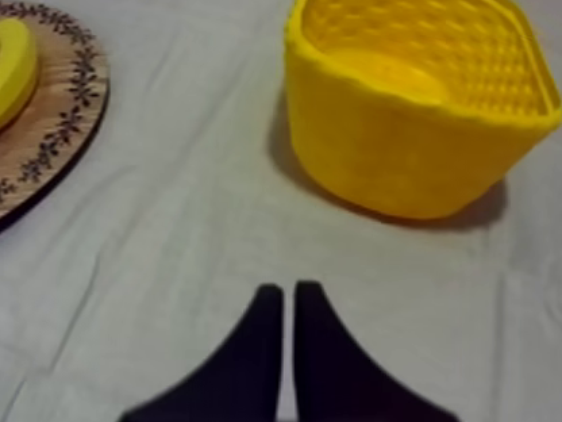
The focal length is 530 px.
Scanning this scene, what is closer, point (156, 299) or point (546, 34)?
point (156, 299)

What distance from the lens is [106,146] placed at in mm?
348

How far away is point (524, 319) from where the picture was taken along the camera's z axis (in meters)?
0.315

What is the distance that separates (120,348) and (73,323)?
30 mm

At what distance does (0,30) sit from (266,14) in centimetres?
25.4

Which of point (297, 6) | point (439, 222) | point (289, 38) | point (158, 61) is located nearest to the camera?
point (289, 38)

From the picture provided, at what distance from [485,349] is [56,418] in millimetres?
247

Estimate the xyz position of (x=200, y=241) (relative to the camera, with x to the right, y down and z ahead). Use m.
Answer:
(-0.048, 0.018, 0.314)

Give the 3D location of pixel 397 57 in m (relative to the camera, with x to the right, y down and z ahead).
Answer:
(0.107, -0.141, 0.461)

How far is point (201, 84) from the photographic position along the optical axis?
1.334 ft

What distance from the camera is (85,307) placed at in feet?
0.893

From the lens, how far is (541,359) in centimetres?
29.7

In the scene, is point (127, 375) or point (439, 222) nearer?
point (127, 375)

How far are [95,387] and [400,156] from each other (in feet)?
0.683

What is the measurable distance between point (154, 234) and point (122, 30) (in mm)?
227

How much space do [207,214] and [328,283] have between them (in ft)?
0.284

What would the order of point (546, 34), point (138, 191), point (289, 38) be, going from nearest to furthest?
point (289, 38)
point (138, 191)
point (546, 34)

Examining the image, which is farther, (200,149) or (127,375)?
(200,149)

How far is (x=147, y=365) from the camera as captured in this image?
0.258 metres

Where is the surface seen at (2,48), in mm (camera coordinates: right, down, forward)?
(-216, -124, 349)

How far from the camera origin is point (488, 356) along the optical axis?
0.965ft

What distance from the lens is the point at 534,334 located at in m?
0.309

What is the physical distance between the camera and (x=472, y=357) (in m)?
0.292
